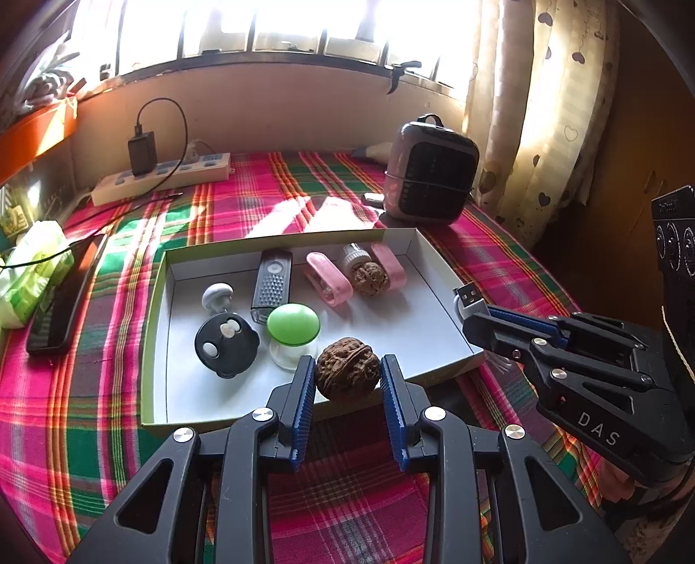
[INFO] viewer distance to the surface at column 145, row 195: 30.4 cm
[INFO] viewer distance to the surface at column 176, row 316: 17.9 cm
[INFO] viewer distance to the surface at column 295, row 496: 11.7 cm
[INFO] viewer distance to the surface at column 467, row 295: 14.8 cm
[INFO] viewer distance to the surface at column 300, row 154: 47.8 cm
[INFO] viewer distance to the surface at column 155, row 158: 31.7 cm
